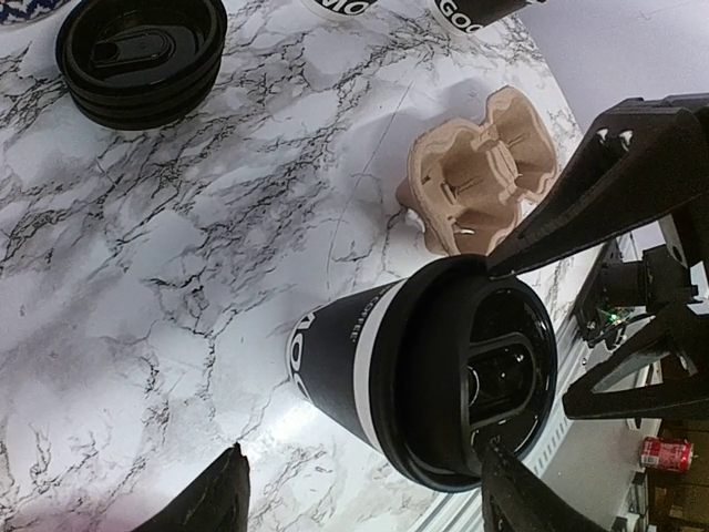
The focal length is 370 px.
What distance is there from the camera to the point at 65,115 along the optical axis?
15.2 centimetres

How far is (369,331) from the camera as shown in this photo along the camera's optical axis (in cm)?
11.8

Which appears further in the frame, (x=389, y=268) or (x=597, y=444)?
(x=597, y=444)

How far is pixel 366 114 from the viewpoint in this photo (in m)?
0.261

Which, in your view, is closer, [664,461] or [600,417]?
[600,417]

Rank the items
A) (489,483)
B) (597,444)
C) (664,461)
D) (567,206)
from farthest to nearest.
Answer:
(664,461) → (597,444) → (567,206) → (489,483)

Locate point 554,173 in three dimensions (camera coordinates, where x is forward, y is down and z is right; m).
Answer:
(0.324, -0.098, 0.189)

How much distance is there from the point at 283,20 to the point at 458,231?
0.212 metres

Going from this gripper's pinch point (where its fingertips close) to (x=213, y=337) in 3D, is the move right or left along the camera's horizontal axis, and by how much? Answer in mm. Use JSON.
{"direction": "left", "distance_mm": 81}

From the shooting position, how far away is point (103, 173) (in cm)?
16.4

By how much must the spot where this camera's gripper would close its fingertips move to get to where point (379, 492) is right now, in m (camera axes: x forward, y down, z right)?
(0.140, 0.101, 0.012)

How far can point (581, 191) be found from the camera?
117mm

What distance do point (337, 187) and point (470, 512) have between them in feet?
0.974

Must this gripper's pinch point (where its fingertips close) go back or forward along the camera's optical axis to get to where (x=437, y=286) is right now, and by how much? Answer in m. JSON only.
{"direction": "forward", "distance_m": 0.025}

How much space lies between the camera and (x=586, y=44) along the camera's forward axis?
0.451 meters

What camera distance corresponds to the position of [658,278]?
35.6 cm

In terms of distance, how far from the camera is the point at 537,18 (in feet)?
1.568

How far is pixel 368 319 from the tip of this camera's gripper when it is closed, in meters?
0.049

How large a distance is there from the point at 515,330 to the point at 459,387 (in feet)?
0.143

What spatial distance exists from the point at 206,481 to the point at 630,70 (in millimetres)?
686

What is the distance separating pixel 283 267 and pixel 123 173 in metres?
0.108

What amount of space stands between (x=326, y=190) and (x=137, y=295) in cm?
13.2

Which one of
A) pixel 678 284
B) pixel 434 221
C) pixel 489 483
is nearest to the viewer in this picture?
pixel 489 483

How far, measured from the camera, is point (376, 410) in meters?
0.107

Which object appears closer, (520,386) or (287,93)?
(520,386)

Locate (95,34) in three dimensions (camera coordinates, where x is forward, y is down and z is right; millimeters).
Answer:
(135, -126, -140)

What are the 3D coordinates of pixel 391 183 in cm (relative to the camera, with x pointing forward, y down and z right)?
(26.6, -6.5, 2.2)
